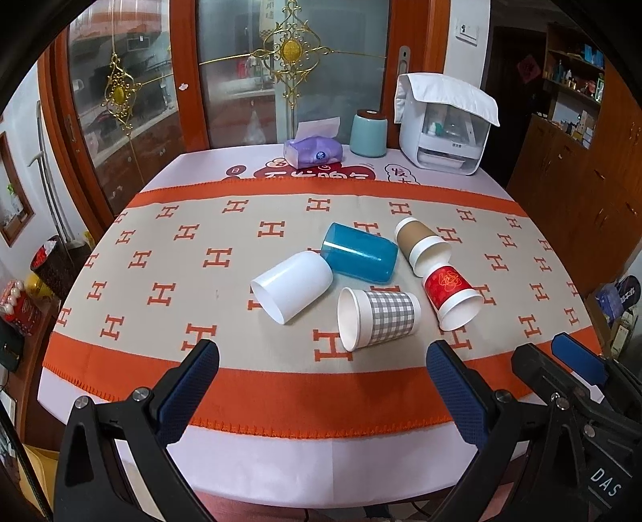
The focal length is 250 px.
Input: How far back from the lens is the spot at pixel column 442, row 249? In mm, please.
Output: Roughly 340 millimetres
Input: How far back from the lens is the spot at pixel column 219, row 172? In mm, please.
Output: Roughly 590 millimetres
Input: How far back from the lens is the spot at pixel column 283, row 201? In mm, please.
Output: Roughly 491 millimetres
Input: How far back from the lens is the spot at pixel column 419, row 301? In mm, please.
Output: Roughly 336 millimetres
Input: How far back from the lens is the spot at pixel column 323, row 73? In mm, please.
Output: Roughly 585 millimetres
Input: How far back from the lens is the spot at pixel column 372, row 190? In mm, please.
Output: Roughly 530 millimetres
